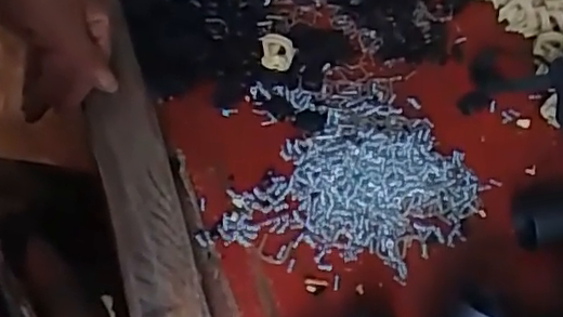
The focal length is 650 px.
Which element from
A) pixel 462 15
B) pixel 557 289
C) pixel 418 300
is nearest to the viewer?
pixel 557 289

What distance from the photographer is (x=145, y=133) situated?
425 millimetres

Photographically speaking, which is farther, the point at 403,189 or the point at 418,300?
the point at 403,189

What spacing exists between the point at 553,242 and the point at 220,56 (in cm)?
26.1

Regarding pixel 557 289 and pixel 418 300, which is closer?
pixel 557 289

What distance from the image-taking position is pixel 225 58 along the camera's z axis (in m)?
0.472

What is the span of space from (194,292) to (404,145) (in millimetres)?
164

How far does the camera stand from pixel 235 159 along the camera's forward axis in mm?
429

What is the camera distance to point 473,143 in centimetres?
42.8

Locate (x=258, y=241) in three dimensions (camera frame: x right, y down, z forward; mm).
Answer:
(-13, 50, 393)

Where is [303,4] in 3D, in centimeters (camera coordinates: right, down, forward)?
(1.8, -12.2, 51.3)

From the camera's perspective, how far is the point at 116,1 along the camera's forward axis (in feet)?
1.625

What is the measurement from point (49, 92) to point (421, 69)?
10.34 inches

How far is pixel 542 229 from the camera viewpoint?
0.365 m

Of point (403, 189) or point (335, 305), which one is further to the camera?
point (403, 189)

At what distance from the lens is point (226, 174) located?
1.389 ft

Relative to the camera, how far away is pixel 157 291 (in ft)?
1.190

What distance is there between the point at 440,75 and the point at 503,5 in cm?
8.7

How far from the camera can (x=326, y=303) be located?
365 millimetres

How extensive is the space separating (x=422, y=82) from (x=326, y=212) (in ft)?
0.441

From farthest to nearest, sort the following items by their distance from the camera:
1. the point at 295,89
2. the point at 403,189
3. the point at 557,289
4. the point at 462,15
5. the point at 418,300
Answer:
the point at 462,15
the point at 295,89
the point at 403,189
the point at 418,300
the point at 557,289

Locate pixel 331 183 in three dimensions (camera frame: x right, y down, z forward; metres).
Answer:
(0.032, 0.016, 0.405)

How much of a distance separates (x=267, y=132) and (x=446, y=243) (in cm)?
14.3
